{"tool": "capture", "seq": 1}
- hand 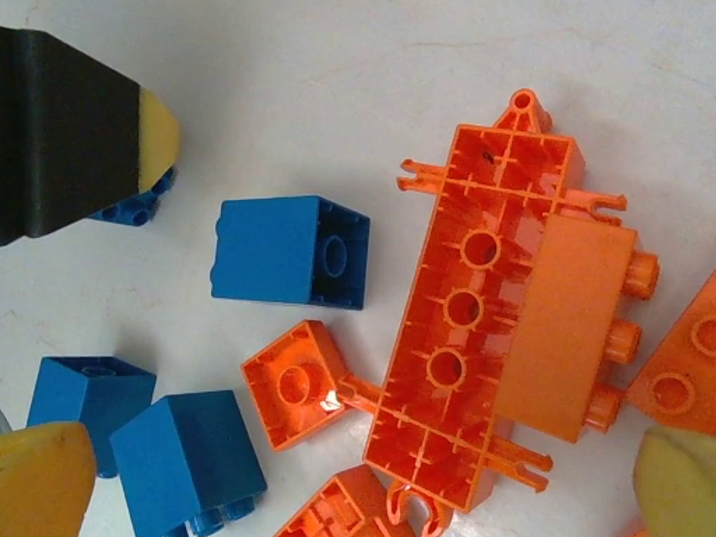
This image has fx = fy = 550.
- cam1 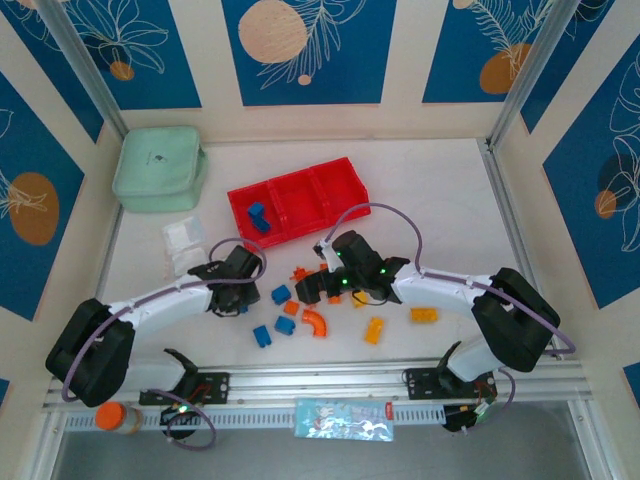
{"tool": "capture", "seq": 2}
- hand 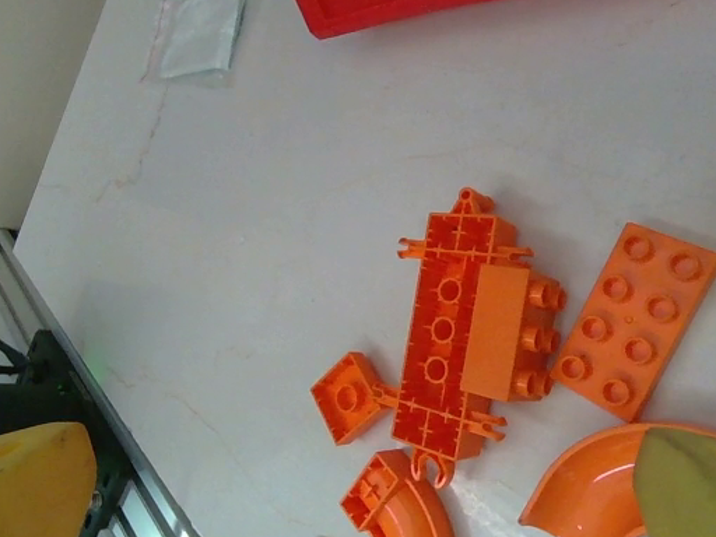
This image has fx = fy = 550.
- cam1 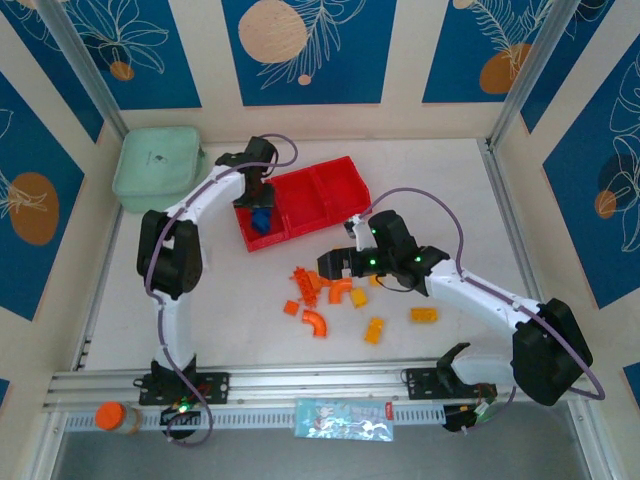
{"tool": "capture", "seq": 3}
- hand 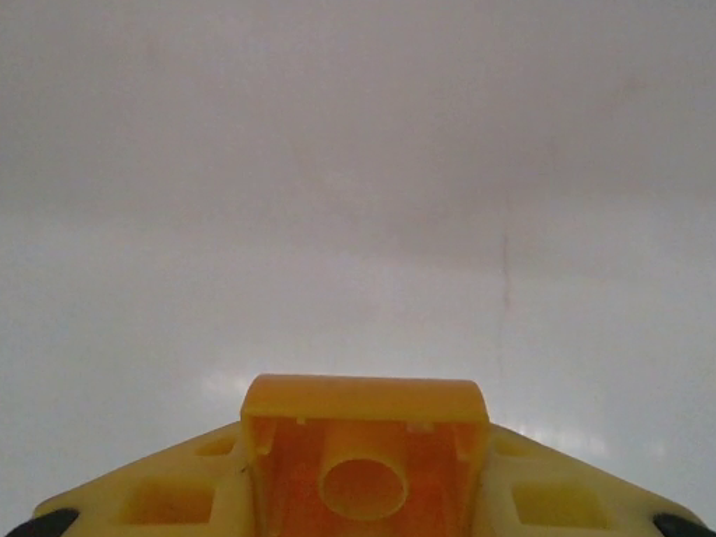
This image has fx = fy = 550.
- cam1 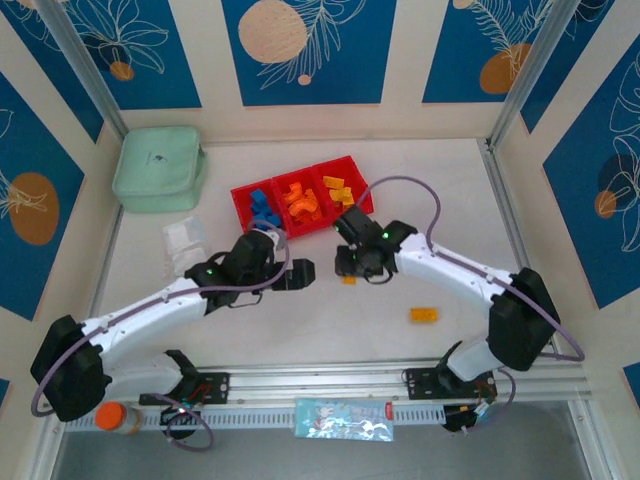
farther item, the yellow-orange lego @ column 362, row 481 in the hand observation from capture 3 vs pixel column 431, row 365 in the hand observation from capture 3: pixel column 431, row 365 in the hand observation from capture 3
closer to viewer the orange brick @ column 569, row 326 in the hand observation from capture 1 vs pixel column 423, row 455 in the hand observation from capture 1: the orange brick @ column 569, row 326 in the hand observation from capture 1
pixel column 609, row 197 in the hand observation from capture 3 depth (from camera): 6.7 in
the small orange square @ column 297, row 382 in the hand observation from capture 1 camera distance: 7.2 in
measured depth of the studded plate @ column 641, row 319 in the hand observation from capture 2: 7.4 in
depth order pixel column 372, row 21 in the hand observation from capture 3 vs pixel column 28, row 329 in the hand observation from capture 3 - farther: pixel column 28, row 329 in the hand observation from capture 3
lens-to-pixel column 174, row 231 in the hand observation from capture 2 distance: 15.7 in
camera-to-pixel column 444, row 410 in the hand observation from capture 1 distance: 5.9 in
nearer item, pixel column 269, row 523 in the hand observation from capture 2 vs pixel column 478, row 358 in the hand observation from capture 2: pixel column 478, row 358 in the hand observation from capture 2
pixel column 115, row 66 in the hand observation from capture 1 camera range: 10.7 in
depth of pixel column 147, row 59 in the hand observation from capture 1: 10.2 in
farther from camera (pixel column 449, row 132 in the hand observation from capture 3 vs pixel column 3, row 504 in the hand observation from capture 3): pixel column 3, row 504 in the hand observation from capture 3
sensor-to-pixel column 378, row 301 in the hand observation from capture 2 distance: 10.7 in
